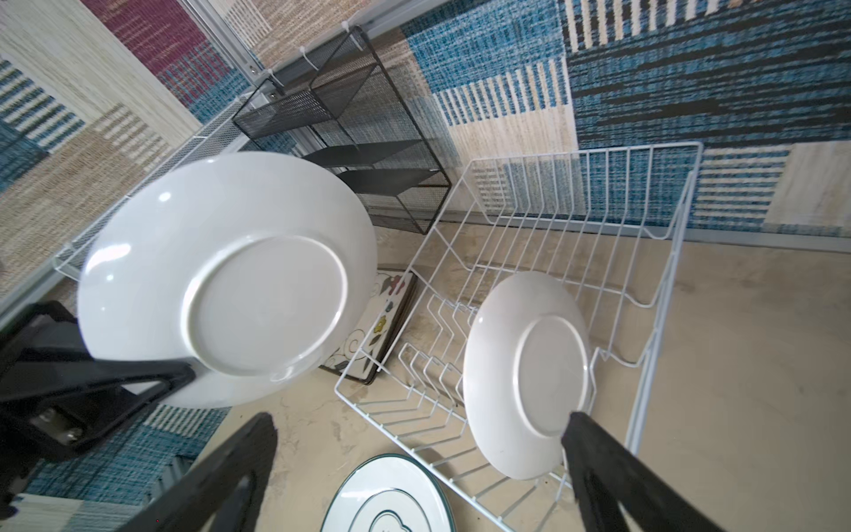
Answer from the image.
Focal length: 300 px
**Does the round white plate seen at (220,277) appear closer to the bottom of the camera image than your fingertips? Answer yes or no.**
No

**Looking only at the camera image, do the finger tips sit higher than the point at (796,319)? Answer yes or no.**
No

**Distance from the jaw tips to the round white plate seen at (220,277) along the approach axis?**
10.2 centimetres

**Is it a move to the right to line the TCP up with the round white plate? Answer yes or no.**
No

